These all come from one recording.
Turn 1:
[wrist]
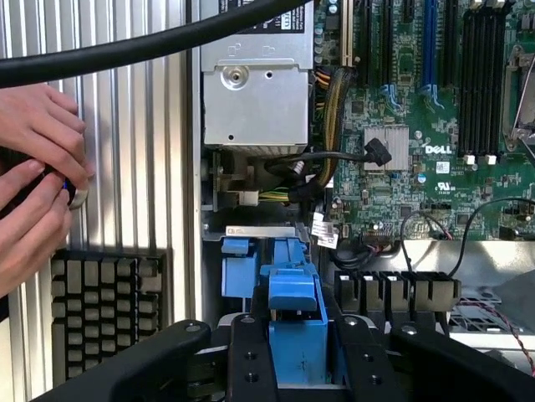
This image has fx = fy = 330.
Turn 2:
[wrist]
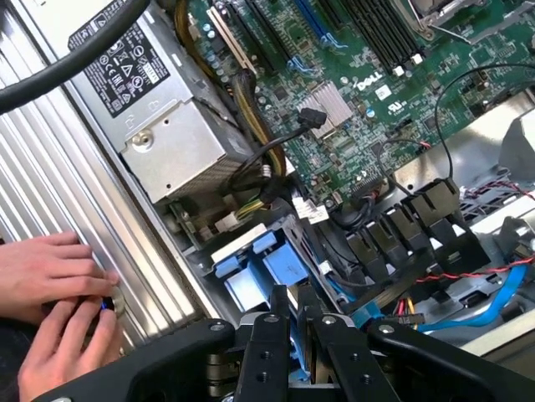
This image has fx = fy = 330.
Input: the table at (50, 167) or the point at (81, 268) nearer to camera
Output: The point at (81, 268).
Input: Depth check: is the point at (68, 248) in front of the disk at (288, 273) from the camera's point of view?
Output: No.
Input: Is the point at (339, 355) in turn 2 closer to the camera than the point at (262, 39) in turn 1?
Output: Yes.
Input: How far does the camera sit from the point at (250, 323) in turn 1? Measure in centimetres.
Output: Roughly 10.8 cm.
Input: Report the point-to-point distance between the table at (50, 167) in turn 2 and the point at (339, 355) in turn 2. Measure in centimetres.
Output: Roughly 45.8 cm.
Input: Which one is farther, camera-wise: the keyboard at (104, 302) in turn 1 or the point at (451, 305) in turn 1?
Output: The keyboard at (104, 302) in turn 1.
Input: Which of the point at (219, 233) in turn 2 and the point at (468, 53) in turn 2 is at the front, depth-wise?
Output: The point at (219, 233) in turn 2.
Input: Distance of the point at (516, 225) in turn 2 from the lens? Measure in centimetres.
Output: Roughly 21.2 cm.
